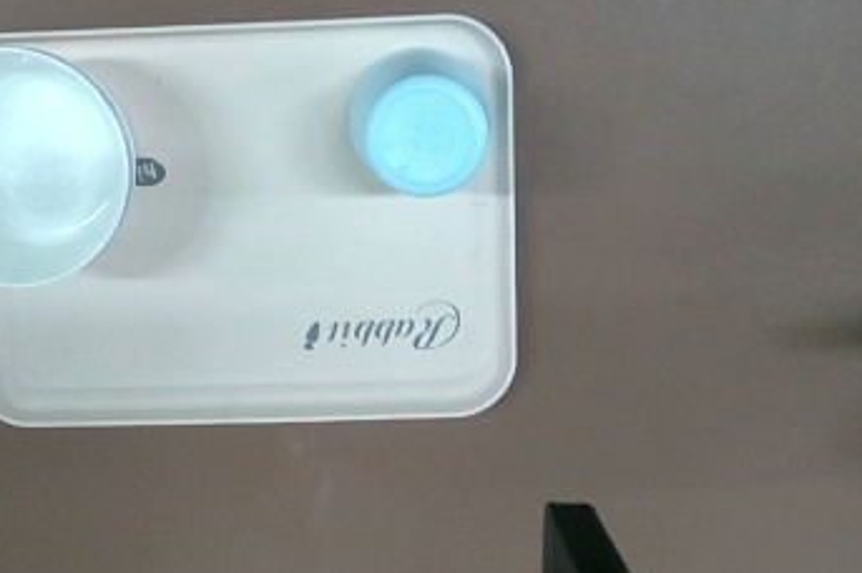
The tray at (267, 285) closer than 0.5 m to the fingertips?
yes
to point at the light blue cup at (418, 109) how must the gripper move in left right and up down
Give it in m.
0.053 m right / 0.059 m up
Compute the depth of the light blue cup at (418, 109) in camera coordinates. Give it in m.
about 0.440 m
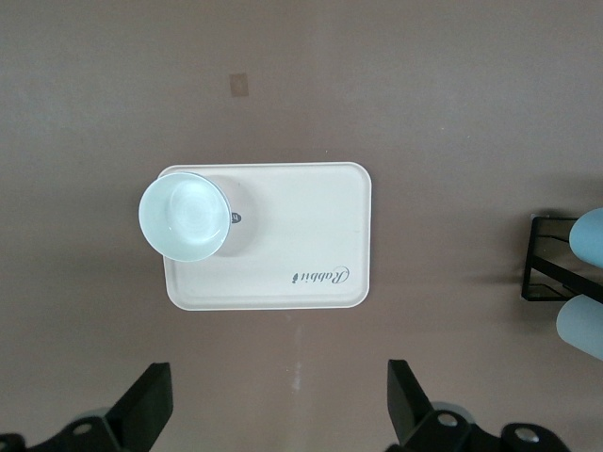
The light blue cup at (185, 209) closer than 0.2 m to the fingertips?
no
